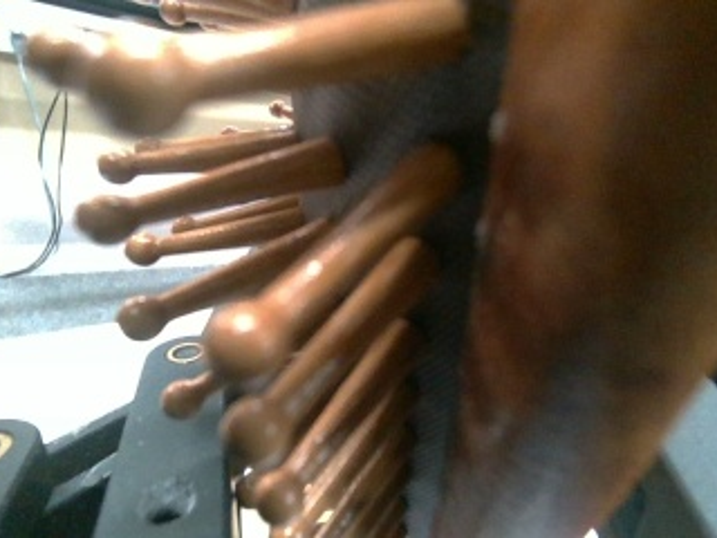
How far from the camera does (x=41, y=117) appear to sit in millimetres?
1137

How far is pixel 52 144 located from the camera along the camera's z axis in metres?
1.178

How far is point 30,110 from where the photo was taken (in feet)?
3.676

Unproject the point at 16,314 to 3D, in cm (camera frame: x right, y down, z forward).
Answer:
(-85.4, 11.5, 116.0)

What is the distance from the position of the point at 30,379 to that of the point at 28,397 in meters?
0.015

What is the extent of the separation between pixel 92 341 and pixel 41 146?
1.088 m

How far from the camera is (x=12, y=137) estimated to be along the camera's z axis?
3.734 ft

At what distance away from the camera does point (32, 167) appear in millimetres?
1192

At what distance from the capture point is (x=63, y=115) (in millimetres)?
1151

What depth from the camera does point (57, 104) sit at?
3.720 ft

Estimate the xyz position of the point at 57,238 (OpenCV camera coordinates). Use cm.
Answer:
(-85.5, -8.6, 132.5)

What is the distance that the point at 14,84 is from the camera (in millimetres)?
1080

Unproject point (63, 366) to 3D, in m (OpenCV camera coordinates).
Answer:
(-0.190, 0.063, 0.302)

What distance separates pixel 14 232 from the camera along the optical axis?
1269 millimetres
